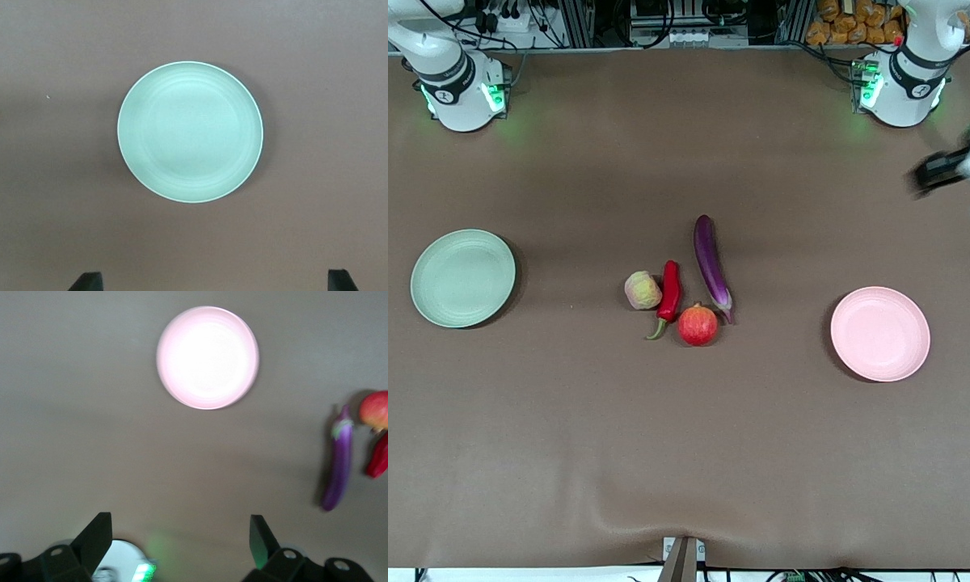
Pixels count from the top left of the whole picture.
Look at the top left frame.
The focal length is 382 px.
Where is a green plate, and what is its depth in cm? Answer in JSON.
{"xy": [191, 132], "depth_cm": 60.5}
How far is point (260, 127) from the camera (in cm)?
58.9
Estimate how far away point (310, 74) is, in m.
0.585
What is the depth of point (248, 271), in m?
0.679
